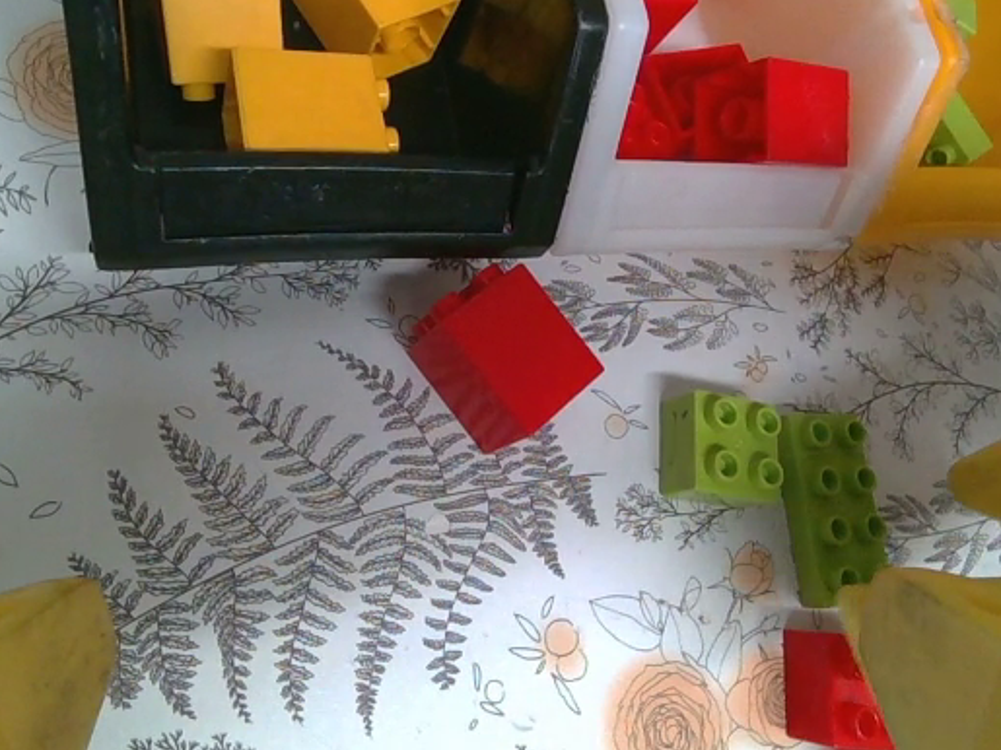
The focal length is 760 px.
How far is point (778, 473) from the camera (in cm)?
23.2
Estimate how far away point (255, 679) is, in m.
0.185
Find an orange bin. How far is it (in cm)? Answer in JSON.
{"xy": [970, 195], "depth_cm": 27.7}
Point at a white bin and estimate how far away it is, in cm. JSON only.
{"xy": [621, 214], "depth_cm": 21.9}
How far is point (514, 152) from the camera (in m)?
0.215
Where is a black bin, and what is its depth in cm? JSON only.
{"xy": [310, 214], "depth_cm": 18.8}
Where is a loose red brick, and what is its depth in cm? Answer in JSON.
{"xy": [504, 354], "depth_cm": 20.1}
